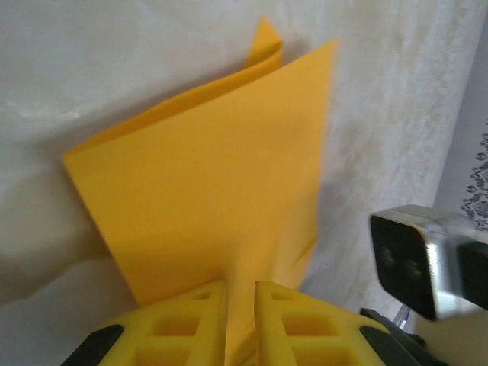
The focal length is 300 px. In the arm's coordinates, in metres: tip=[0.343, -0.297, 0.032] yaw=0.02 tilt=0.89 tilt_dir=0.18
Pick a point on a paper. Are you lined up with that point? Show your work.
Paper: at (197, 190)
Going straight down, the gripper lands at: (234, 291)
Offset right in the picture ≈ -0.014 m
Offset up in the picture ≈ 0.038 m
Picture right, in the arm's axes = (cos(yaw), sin(yaw)) = (cos(0.02), sin(0.02)) = (1.000, 0.020)
Picture up, in the arm's axes = (-sin(yaw), cos(yaw)) = (-0.020, 1.000)
Move = offset right × picture right + offset up × picture up = -0.014 × (1.000, 0.020) + 0.038 × (-0.020, 1.000) = (-0.015, 0.038) m
Goal = tip + move = (0.343, -0.297) + (-0.015, 0.038) = (0.328, -0.259) m
Distance to move = √((-0.015)² + 0.038²) = 0.041 m
Lined up (within 0.02 m)? 0.041 ≥ 0.02, so no
